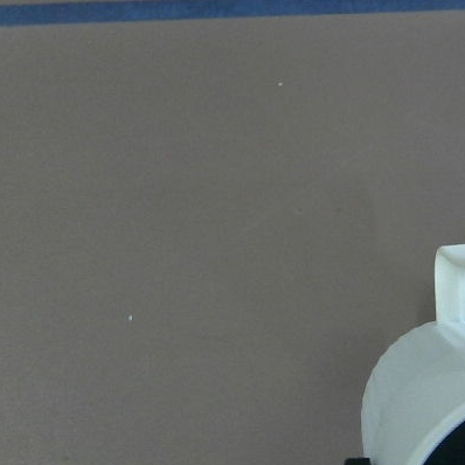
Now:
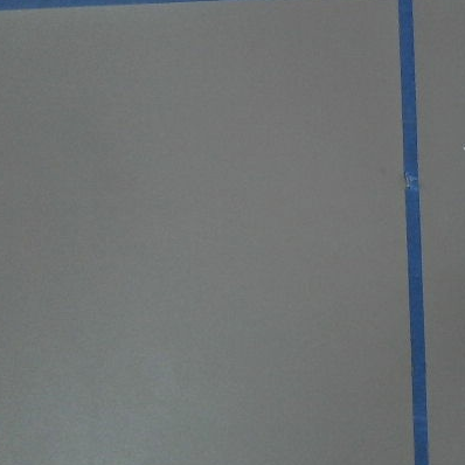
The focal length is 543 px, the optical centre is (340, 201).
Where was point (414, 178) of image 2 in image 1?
out of view
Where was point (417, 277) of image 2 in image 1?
out of view
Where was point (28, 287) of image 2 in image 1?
out of view
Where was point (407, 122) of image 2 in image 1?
out of view
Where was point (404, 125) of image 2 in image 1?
out of view
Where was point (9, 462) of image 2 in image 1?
out of view
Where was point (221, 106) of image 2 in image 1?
out of view
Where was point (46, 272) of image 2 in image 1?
out of view
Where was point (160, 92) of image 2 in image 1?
out of view
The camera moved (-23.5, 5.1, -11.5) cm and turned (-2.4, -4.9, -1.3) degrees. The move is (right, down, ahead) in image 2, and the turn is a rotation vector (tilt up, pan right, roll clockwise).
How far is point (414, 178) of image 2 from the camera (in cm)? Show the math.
In image 1: out of view, so can't triangulate
Estimated depth ≈ 37.5 cm
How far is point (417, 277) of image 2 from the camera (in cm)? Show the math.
In image 1: out of view, so can't triangulate
Estimated depth ≈ 37.8 cm
